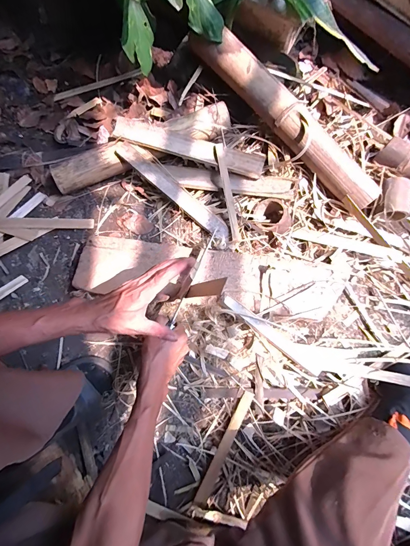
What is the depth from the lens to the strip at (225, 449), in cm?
56.6
